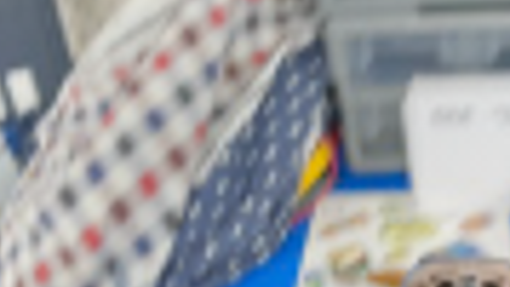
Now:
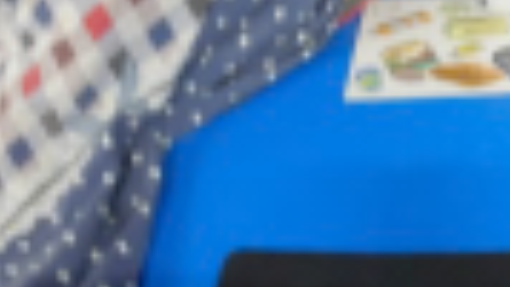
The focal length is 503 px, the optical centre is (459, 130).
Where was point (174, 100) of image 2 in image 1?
out of view
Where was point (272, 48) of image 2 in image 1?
[235, 253]
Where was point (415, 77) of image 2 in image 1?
[352, 282]
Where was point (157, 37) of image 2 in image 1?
[140, 248]
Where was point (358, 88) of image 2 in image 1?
out of view
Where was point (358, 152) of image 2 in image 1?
out of view
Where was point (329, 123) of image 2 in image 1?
out of view
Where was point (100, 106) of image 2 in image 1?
out of view
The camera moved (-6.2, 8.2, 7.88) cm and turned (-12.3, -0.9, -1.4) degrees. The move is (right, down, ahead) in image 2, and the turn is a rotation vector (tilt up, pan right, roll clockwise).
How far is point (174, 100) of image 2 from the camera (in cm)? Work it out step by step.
Same point in image 1: out of view, so can't triangulate
Depth ≈ 33.2 cm
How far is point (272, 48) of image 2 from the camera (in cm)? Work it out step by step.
Same point in image 1: (235, 253)
Lens distortion: too large to triangulate
Depth ≈ 37.4 cm
